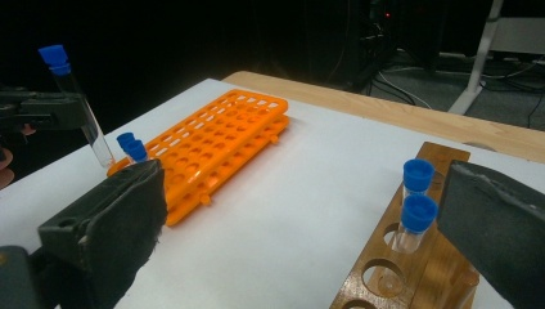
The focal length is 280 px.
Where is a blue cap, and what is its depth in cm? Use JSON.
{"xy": [419, 211], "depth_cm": 14.7}
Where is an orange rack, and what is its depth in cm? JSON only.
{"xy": [207, 146], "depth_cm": 36.1}
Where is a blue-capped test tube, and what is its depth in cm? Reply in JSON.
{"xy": [53, 54], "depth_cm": 21.3}
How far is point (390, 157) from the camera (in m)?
0.356
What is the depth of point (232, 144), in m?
0.354
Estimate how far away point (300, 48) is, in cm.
158.7
